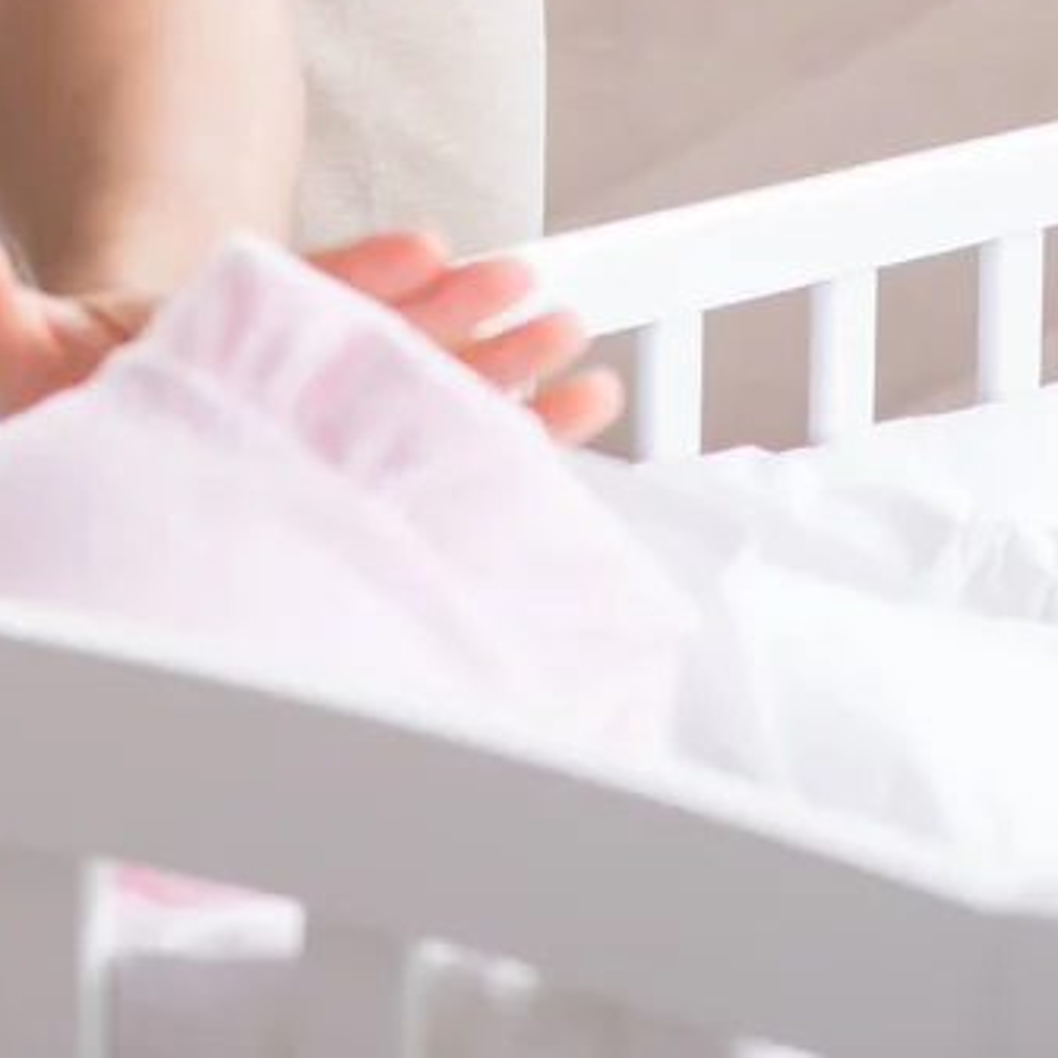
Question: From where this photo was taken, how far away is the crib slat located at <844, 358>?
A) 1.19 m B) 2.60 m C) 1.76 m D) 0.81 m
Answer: C) 1.76 m

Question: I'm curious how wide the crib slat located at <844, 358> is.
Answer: 0.02 m

